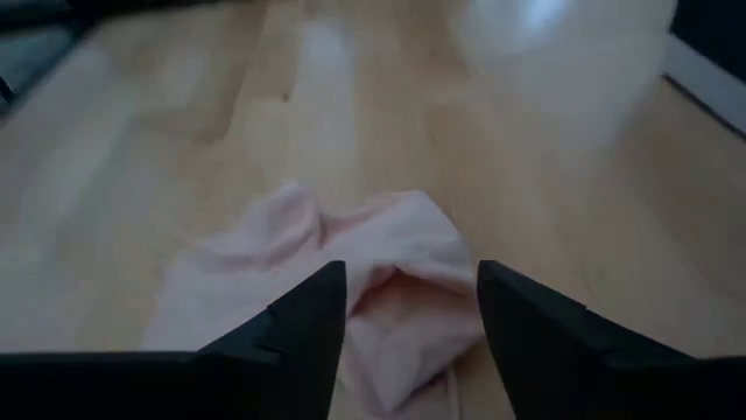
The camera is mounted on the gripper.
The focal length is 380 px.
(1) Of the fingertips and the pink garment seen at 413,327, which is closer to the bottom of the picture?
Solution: The pink garment seen at 413,327 is closer to the bottom edge than the fingertips.
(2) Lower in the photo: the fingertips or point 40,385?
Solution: Point 40,385 is lower in the photo.
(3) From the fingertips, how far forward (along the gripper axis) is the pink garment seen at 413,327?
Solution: Depth-wise, along the approach, the pink garment seen at 413,327 lies in front of the fingers by 2.4 cm.
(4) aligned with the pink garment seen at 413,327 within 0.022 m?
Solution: nope
